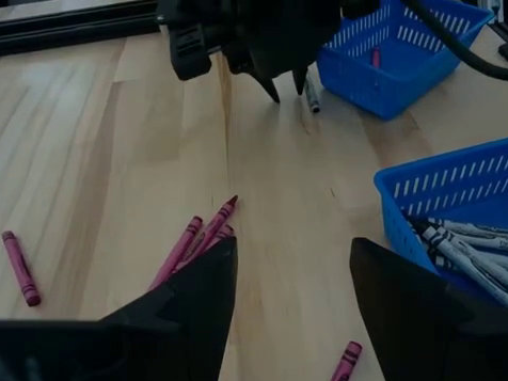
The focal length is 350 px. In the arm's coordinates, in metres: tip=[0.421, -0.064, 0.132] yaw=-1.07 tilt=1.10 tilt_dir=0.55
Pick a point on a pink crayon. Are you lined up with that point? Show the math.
Pink crayon: at (352, 352)
Where the gripper would land if lowered vertically: (305, 376)
Error right in the image ≈ 0.029 m
Error up in the image ≈ 0.011 m
Image right, in the arm's axes = (cos(yaw), sin(yaw)) = (cos(-1.07), sin(-1.07)) = (0.480, -0.877)
Image up, in the arm's axes = (-sin(yaw), cos(yaw)) = (0.877, 0.480)
Move = error right × image right + error up × image up = 0.029 × (0.480, -0.877) + 0.011 × (0.877, 0.480) = (0.024, -0.020) m
New position = tip + move = (0.421, -0.064) + (0.024, -0.020) = (0.445, -0.084) m
Distance to move = √(0.024² + (-0.020)²) = 0.031 m
Lined up (within 0.02 m)? 0.031 ≥ 0.02, so no
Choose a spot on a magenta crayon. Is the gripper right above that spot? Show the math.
Magenta crayon: at (27, 286)
Where the gripper would land if lowered vertically: (305, 376)
Error right in the image ≈ -0.202 m
Error up in the image ≈ 0.063 m
Image right, in the arm's axes = (cos(yaw), sin(yaw)) = (cos(-1.07), sin(-1.07)) = (0.480, -0.877)
Image up, in the arm's axes = (-sin(yaw), cos(yaw)) = (0.877, 0.480)
Move = error right × image right + error up × image up = -0.202 × (0.480, -0.877) + 0.063 × (0.877, 0.480) = (-0.042, 0.207) m
New position = tip + move = (0.421, -0.064) + (-0.042, 0.207) = (0.379, 0.143) m
Distance to move = √((-0.042)² + 0.207²) = 0.211 m
Lined up (within 0.02 m)? 0.211 ≥ 0.02, so no
